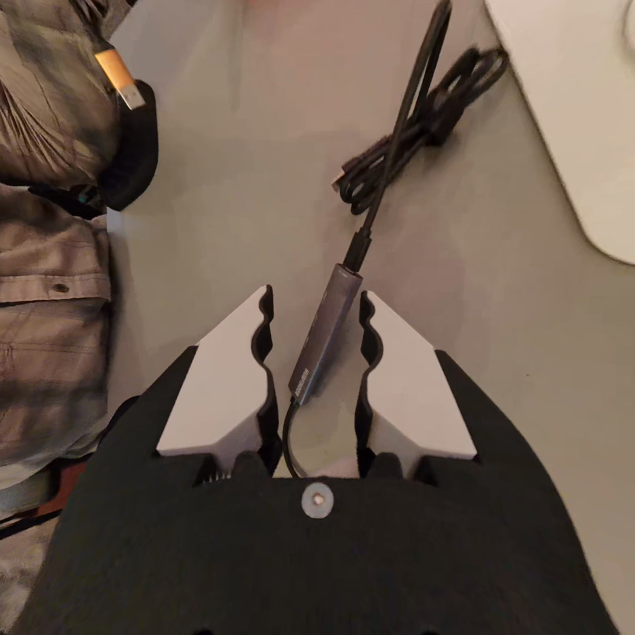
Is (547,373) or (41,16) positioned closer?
(547,373)

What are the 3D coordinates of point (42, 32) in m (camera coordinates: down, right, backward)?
(-0.260, -0.251, -0.243)

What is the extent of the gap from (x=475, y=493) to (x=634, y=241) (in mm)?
160

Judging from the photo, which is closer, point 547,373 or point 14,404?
point 547,373

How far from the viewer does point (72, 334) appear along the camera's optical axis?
12.37 inches

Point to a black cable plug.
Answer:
(359, 247)

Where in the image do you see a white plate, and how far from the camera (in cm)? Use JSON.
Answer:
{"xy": [567, 120], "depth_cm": 14.7}

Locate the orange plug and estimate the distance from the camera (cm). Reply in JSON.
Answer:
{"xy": [118, 79], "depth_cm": 18.3}

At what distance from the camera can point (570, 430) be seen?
135mm

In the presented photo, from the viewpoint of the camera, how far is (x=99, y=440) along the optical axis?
1.261 ft

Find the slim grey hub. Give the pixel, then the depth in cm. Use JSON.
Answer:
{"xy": [322, 343], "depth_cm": 17.5}

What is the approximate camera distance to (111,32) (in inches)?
30.83

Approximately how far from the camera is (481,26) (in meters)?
0.179

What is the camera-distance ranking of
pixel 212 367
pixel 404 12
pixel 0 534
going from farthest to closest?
pixel 0 534
pixel 404 12
pixel 212 367

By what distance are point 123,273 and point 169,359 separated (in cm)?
16.6

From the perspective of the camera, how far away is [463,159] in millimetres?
175

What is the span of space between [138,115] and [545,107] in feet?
1.534

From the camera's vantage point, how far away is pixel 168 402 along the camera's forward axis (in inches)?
2.83

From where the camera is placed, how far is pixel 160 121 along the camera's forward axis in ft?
1.207

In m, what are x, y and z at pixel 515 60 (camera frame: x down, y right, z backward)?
(-0.158, 0.121, -0.163)

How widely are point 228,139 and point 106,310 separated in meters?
0.279
